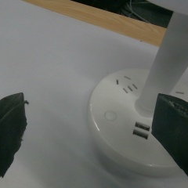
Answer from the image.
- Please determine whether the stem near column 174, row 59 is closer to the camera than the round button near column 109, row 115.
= Yes
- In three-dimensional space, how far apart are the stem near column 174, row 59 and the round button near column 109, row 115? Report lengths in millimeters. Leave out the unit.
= 77
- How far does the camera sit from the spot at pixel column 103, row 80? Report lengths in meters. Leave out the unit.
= 0.197
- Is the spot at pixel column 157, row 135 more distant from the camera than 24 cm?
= No
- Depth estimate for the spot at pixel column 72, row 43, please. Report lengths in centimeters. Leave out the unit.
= 28.5
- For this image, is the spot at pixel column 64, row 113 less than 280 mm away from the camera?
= Yes
